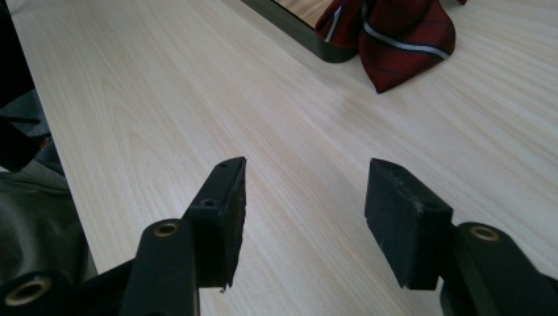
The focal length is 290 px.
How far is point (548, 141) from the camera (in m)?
0.162
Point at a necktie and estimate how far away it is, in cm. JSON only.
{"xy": [400, 30], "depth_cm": 18.8}
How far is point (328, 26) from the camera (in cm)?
15.9
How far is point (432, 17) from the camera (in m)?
0.187
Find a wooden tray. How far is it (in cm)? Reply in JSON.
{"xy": [294, 15], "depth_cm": 21.4}
